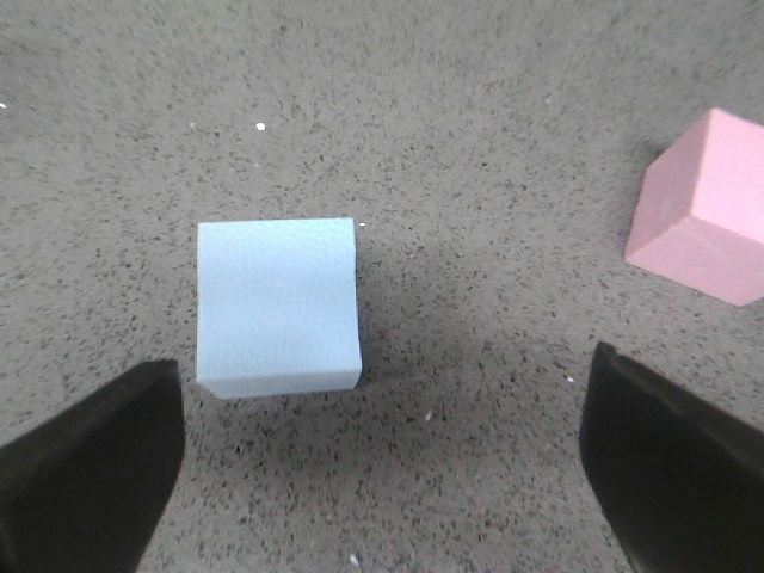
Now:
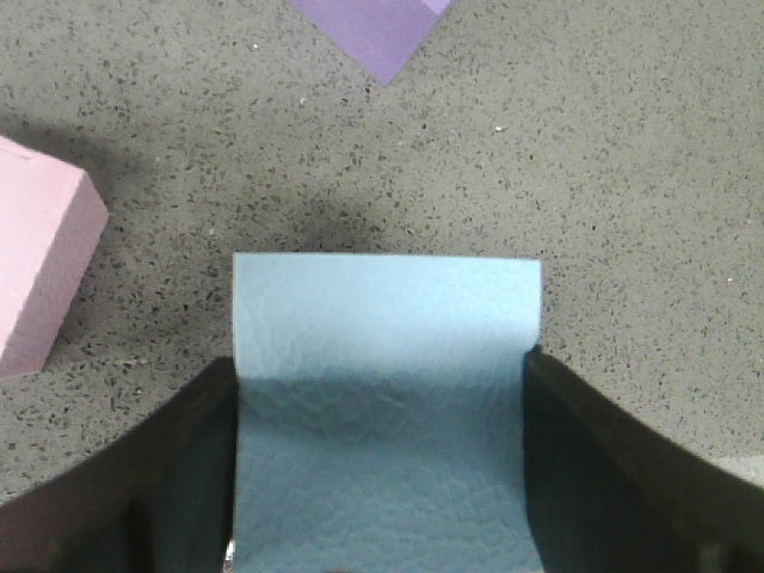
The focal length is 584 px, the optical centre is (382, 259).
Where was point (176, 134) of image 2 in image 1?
out of view
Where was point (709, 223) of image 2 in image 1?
out of view
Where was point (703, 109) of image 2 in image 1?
out of view
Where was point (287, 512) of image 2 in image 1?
out of view
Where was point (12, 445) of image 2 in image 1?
[732, 355]
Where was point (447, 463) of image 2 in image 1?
out of view
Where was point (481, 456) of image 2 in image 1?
out of view
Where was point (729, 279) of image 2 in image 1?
out of view
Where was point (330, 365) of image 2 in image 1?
out of view
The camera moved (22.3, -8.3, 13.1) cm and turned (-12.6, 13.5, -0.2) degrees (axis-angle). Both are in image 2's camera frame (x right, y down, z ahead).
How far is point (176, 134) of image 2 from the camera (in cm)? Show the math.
Same point in image 1: out of view, so can't triangulate
Estimated depth ≈ 22.7 cm
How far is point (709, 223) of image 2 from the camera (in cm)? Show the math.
Same point in image 1: out of view, so can't triangulate
Estimated depth ≈ 30.7 cm
